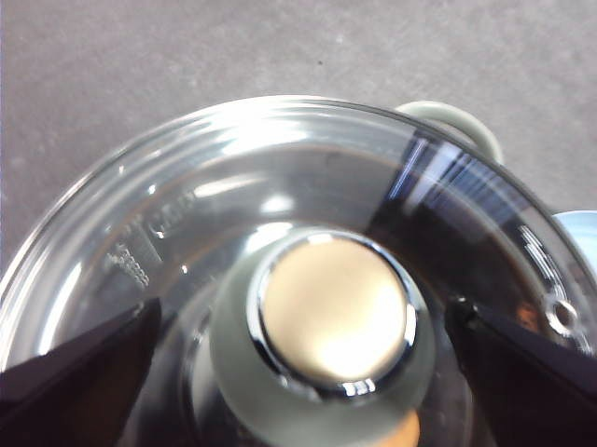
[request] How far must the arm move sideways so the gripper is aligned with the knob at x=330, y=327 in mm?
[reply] Right: 7 mm.
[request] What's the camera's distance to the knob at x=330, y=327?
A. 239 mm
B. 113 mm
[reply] B. 113 mm
